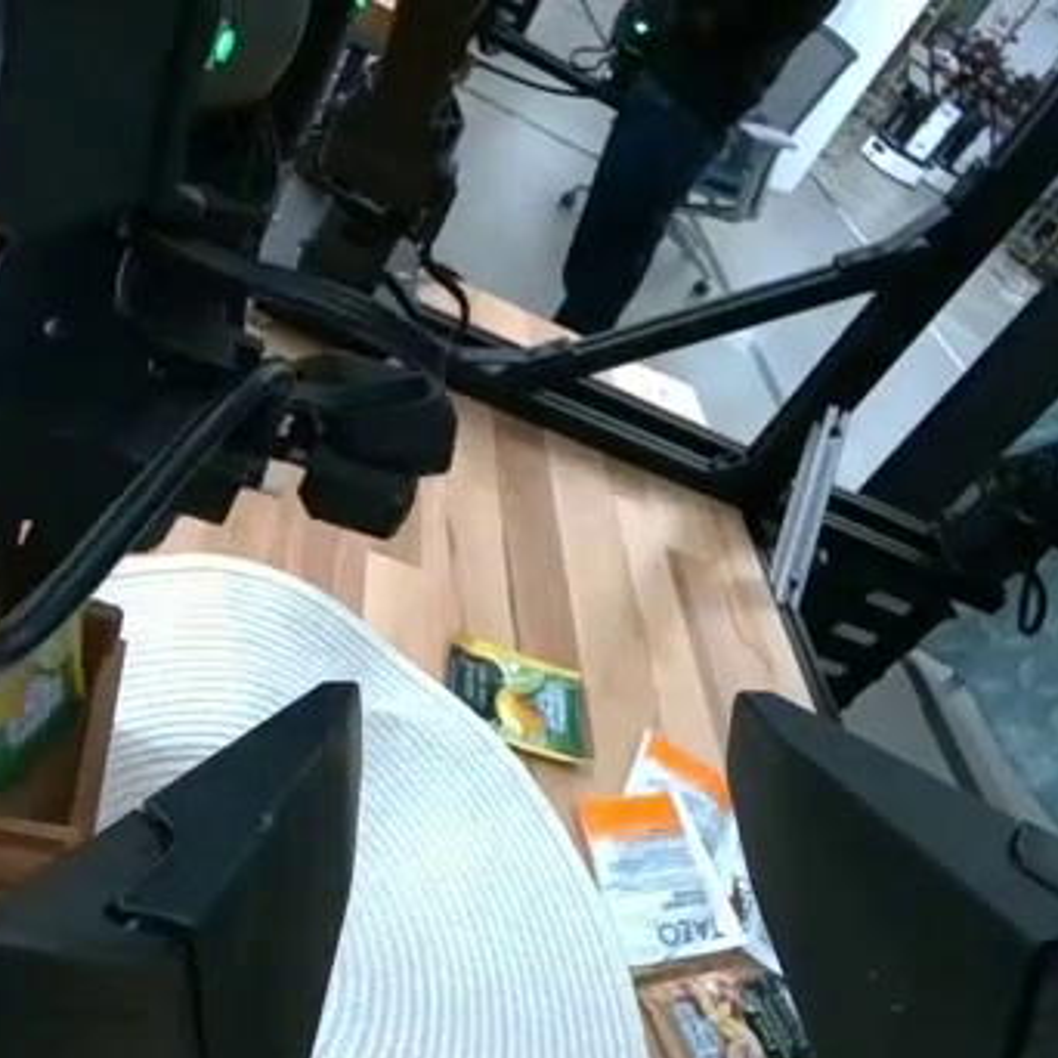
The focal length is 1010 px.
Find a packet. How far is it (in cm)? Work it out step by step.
Pixel: (651, 864)
Edge pixels: (625, 796), (689, 957)
Span in the image = sqrt((689 - 625)^2 + (957 - 796)^2) = 173 px
Real span: about 8.0 cm
Distance = focal length * real span / span in the image = 1010 * 8.0 / 173 = 46.7 cm
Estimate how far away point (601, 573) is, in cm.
64.4
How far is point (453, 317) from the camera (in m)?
0.76
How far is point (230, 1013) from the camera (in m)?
0.06
